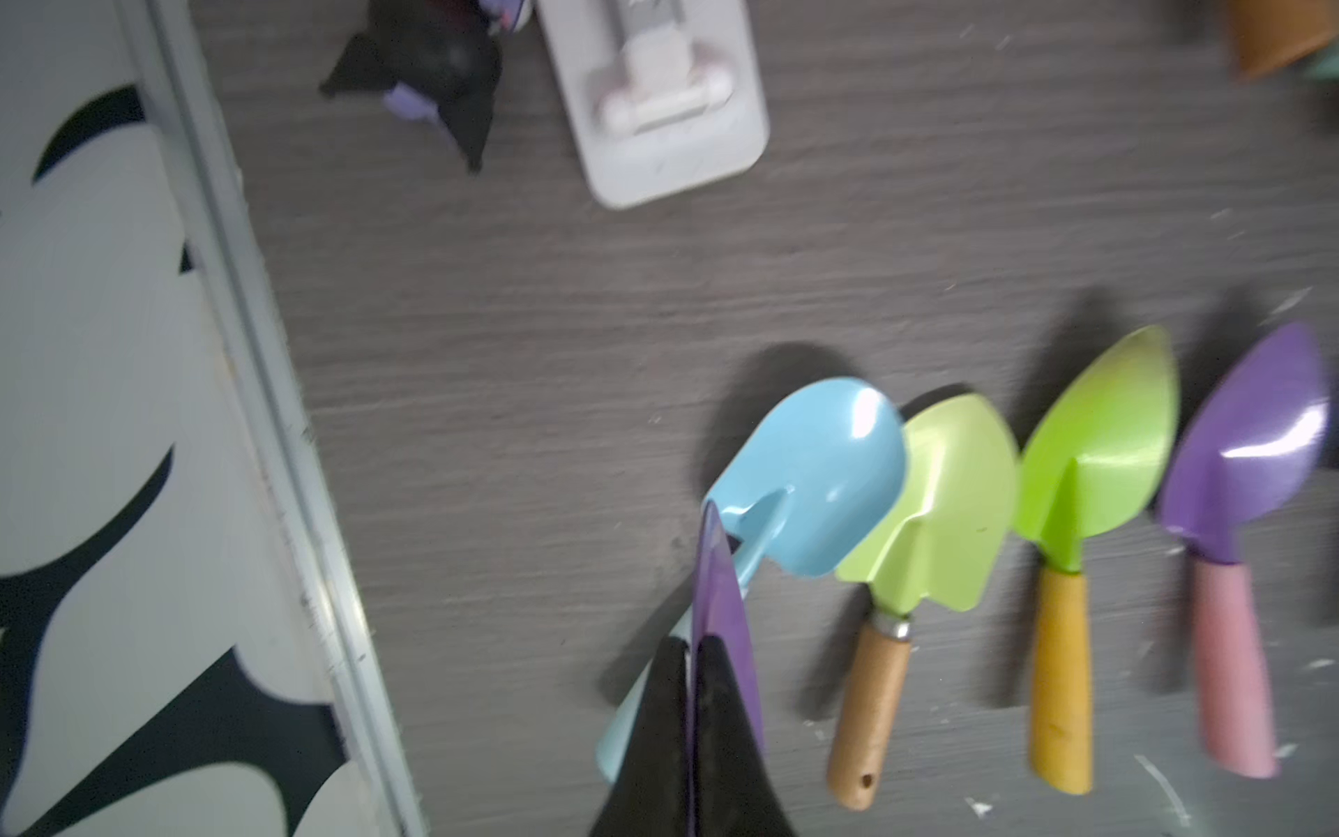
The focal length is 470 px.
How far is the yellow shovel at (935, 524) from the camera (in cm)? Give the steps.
Real size ≈ 17.0 cm
Opposite edges: (834, 742), (991, 406)
Apparent size = sqrt((991 - 834)^2 + (742 - 406)^2) = 371 px
Distance from the camera = focal length * real size / apparent size = 470 * 17.0 / 371 = 21.5 cm
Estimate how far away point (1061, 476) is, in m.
0.216
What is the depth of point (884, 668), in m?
0.223
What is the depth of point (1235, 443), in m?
0.215
